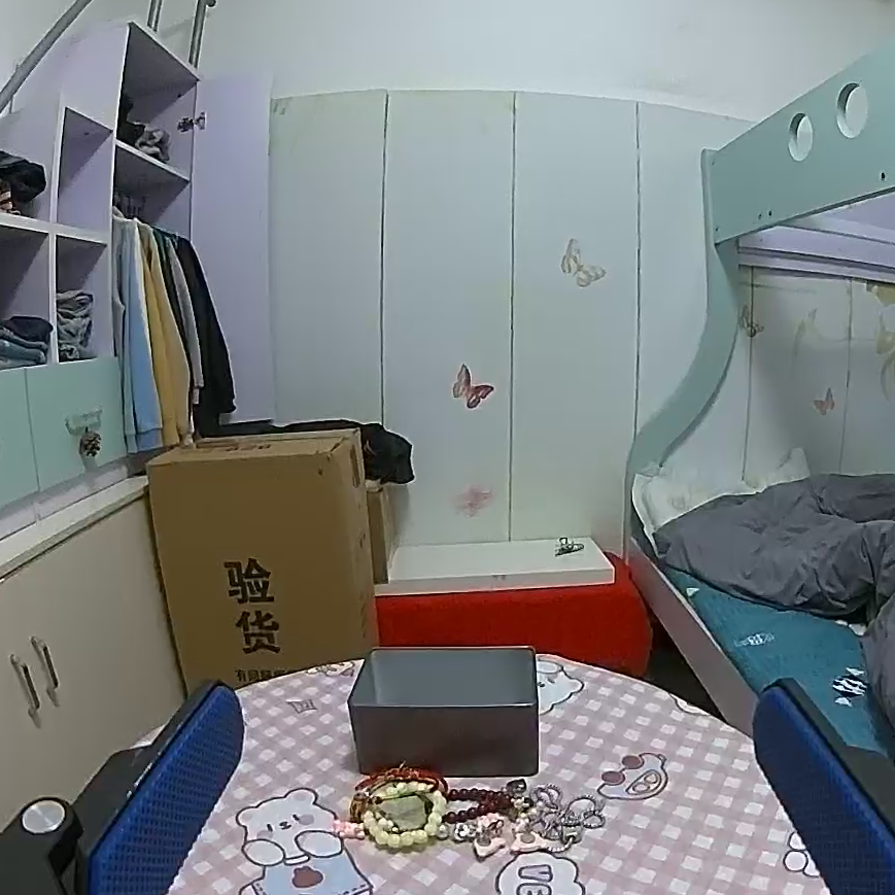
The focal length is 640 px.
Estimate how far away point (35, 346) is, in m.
0.963
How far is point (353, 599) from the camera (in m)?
1.332
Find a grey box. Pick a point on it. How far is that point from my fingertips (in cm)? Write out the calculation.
Where the fingertips would meet: at (500, 681), depth: about 12.9 cm
Grey box: at (454, 711), depth: about 44.9 cm
Ahead = object depth - fingertip depth = 44.9 - 12.9 = 32.0 cm
Right of the fingertips: about -3.1 cm
Down from the fingertips: about 11.4 cm
Straight-line distance = sqrt(ahead^2 + right^2 + down^2) = sqrt(32.0^2 + (-3.1)^2 + 11.4^2) = 34.1 cm
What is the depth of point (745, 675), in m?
1.142
